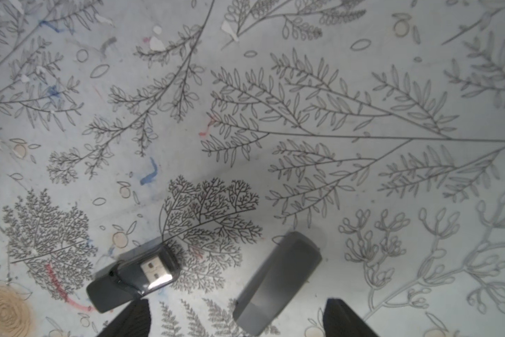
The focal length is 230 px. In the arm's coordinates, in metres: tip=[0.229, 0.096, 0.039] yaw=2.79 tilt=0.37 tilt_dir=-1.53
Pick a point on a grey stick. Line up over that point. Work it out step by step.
Grey stick: pixel (278, 282)
Where the gripper would land: (246, 274)
Error right in the image ≈ 0.017 m
Error up in the image ≈ 0.001 m
Image right, in the arm's axes = (cos(yaw), sin(yaw)) = (cos(2.79), sin(2.79)) = (-0.939, 0.344)
Image up, in the arm's axes = (-sin(yaw), cos(yaw)) = (-0.344, -0.939)
Move = error right × image right + error up × image up = 0.017 × (-0.939, 0.344) + 0.001 × (-0.344, -0.939) = (-0.016, 0.005) m
Target = tip + move = (0.229, 0.096) + (-0.016, 0.005) = (0.213, 0.101) m
Length of the move = √((-0.016)² + 0.005²) = 0.017 m
Lined up to begin with (within 0.02 m)? 0.017 < 0.02, so yes
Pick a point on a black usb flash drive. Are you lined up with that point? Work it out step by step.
Black usb flash drive: pixel (132, 279)
Where the gripper would land: (246, 274)
Error right in the image ≈ -0.059 m
Error up in the image ≈ -0.002 m
Image right, in the arm's axes = (cos(yaw), sin(yaw)) = (cos(2.79), sin(2.79)) = (-0.939, 0.344)
Image up, in the arm's axes = (-sin(yaw), cos(yaw)) = (-0.344, -0.939)
Move = error right × image right + error up × image up = -0.059 × (-0.939, 0.344) + (-0.002) × (-0.344, -0.939) = (0.056, -0.018) m
Target = tip + move = (0.229, 0.096) + (0.056, -0.018) = (0.285, 0.078) m
Length of the move = √(0.056² + (-0.018)²) = 0.059 m
Lined up (within 0.02 m)? 0.059 ≥ 0.02, so no
